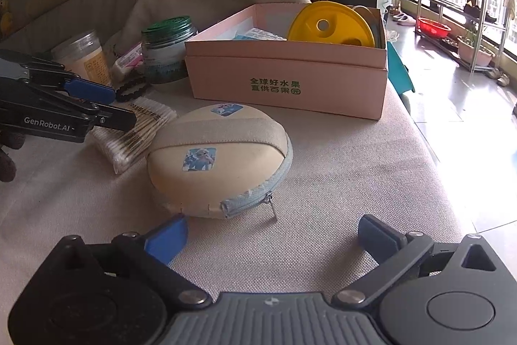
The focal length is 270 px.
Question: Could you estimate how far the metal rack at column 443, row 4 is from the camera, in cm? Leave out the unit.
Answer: 158.8

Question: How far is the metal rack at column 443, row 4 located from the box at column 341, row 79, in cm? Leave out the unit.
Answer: 222.4

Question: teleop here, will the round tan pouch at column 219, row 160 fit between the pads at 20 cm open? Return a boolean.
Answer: True

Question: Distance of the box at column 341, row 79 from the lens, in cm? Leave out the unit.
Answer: 21.3

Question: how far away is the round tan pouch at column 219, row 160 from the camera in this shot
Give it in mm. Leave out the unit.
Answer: 145

